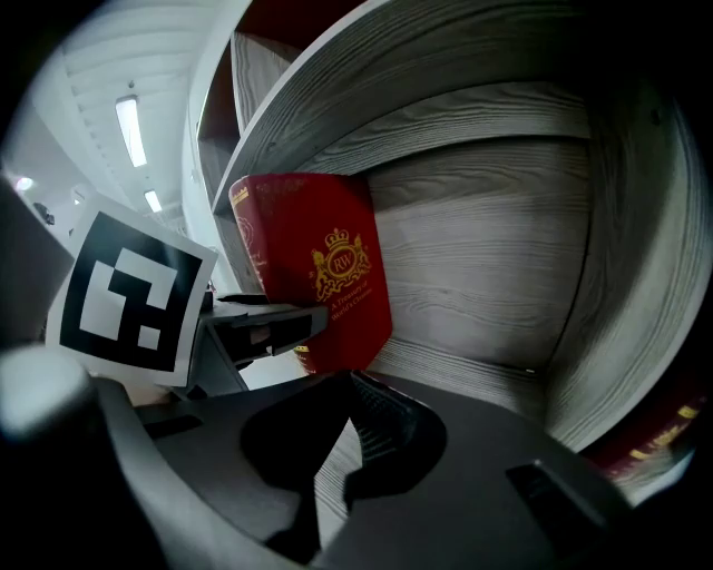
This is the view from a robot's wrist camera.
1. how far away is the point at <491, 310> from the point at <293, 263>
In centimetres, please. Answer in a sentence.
The segment joining the point at <293, 263> and the point at <491, 310> has a length of 23.4 centimeters.
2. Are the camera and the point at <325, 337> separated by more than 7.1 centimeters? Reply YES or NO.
YES
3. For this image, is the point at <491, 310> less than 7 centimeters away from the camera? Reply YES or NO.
NO
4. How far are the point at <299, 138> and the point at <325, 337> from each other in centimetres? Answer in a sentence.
Taking depth into account, the point at <299, 138> and the point at <325, 337> are 23.0 centimeters apart.
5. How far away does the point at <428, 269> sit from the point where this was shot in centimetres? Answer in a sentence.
Looking through the camera, the point at <428, 269> is about 21.5 centimeters away.
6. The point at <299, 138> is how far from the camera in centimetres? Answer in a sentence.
Along the camera's viewing axis, the point at <299, 138> is 15.2 centimeters out.
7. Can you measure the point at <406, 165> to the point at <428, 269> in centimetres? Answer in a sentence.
Taking depth into account, the point at <406, 165> and the point at <428, 269> are 13.5 centimeters apart.
